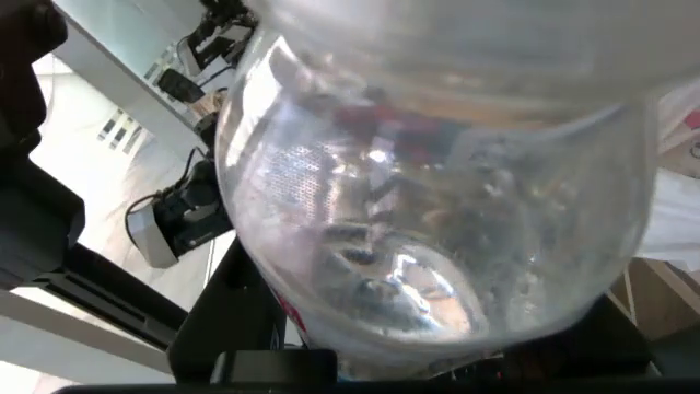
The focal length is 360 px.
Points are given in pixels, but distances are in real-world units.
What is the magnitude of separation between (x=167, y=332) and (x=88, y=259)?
0.325 feet

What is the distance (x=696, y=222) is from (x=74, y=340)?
4.385 feet

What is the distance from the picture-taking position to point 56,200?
0.806 ft

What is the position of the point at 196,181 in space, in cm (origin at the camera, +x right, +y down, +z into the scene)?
(-26.1, -2.5, 61.1)

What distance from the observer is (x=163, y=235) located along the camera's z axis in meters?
0.64

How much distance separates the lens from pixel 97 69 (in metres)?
2.24

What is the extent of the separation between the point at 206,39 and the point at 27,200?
1.52 meters

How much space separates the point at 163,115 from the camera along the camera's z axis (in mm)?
2464

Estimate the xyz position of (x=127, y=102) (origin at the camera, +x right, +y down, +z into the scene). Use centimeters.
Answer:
(-147.9, -62.5, 236.9)

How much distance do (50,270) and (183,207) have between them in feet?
1.25

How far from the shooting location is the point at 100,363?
105.1cm

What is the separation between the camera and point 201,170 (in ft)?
2.00

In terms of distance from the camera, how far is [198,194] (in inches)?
24.27

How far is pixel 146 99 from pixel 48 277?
2514 mm

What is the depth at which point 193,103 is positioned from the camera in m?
2.67

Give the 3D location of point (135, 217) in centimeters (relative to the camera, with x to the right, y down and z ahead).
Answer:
(-36.6, 3.7, 60.9)

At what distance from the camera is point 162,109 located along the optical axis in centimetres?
244.8
